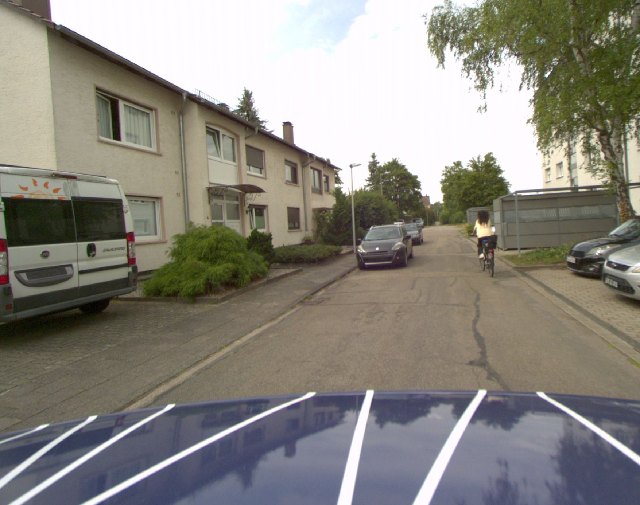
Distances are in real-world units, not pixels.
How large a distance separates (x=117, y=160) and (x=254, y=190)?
4556mm

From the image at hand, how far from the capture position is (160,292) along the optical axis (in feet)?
25.8

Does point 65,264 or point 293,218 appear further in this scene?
point 293,218

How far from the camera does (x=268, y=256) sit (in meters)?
10.3

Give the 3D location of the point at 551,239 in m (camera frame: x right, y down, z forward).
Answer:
(9.54, -0.48, 12.32)

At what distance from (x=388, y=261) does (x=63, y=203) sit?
779 cm

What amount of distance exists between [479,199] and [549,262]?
24.7 metres

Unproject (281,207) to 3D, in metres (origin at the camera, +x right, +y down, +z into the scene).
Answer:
(-1.94, -2.50, 18.60)

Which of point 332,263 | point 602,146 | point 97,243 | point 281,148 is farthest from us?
point 281,148

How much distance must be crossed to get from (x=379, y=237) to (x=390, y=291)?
5012mm

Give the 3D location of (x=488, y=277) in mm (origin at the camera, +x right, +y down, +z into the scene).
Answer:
(4485, 671, 8240)

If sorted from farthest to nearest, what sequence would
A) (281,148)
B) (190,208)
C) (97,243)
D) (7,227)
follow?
(281,148) > (190,208) > (97,243) > (7,227)

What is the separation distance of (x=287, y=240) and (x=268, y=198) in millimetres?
2829

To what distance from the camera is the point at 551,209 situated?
40.0ft

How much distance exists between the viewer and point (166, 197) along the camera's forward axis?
1140 centimetres

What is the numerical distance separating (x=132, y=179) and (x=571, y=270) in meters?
12.0

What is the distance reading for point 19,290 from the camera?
5.33 m

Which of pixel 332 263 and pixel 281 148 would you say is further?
pixel 281 148

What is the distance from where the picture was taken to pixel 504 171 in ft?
99.9

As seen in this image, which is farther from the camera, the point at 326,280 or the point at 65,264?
the point at 326,280

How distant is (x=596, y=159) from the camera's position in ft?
29.3

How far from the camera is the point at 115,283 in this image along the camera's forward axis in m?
6.57

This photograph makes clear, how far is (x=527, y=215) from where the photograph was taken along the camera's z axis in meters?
12.6
